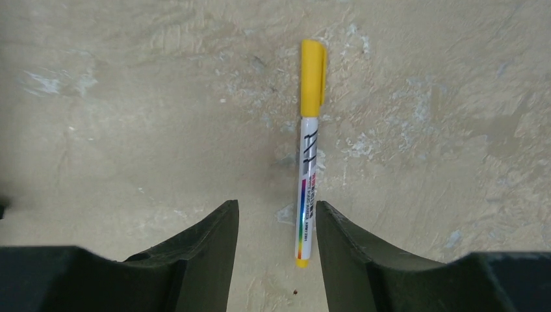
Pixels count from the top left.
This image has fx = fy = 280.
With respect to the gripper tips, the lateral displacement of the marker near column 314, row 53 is 2.0 centimetres to the right.
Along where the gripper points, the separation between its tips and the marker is 6.4 centimetres.
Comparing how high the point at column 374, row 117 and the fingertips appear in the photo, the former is higher.
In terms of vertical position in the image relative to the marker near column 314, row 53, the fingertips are further down.
